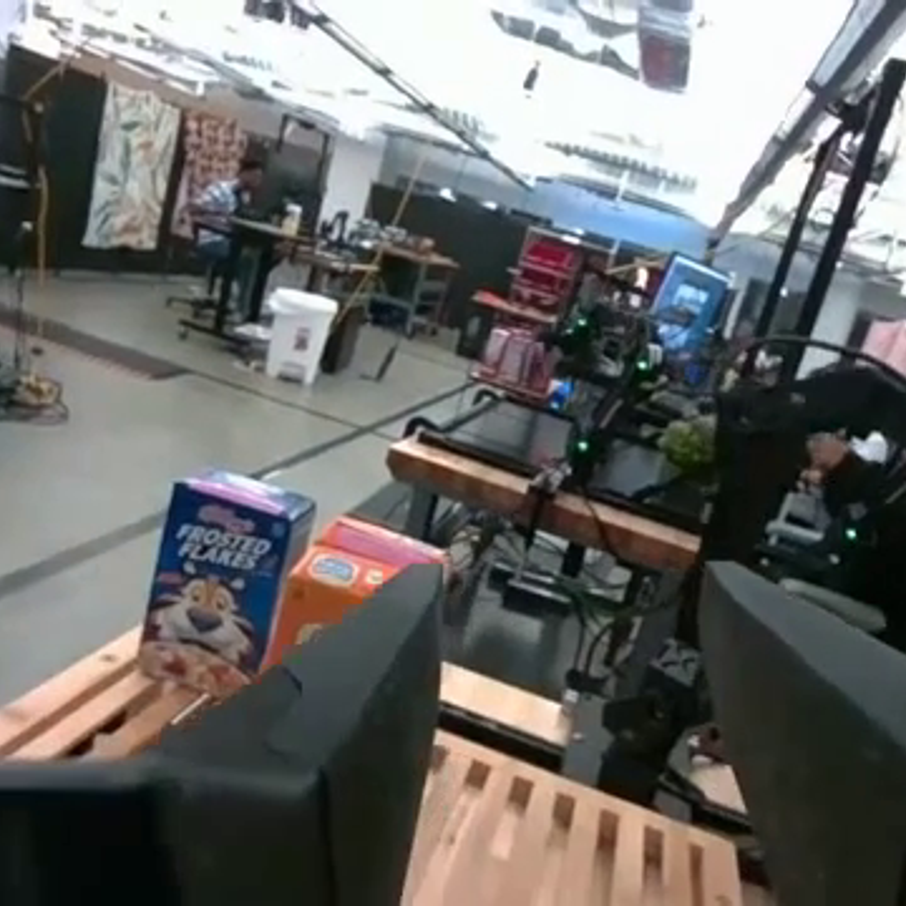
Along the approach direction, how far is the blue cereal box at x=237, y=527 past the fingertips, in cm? Something like 32.1 cm.
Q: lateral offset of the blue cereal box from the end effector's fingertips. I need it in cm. Close to 16.4 cm left.
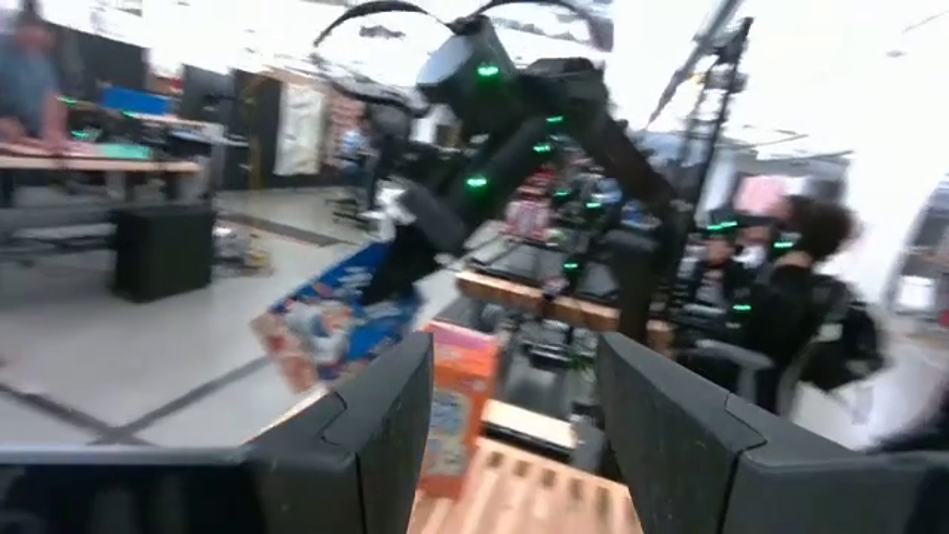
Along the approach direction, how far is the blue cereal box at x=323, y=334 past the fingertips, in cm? Something like 25.7 cm.
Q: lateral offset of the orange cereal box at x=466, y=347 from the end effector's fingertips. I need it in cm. Close to 2.1 cm left.
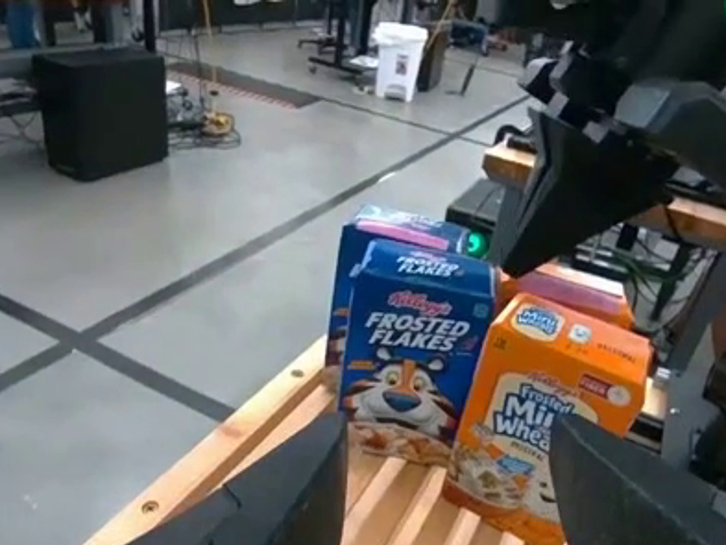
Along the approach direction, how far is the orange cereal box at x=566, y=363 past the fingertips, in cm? Something like 15.7 cm.
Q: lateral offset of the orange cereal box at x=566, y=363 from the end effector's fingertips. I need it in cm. Close to 6.4 cm right.
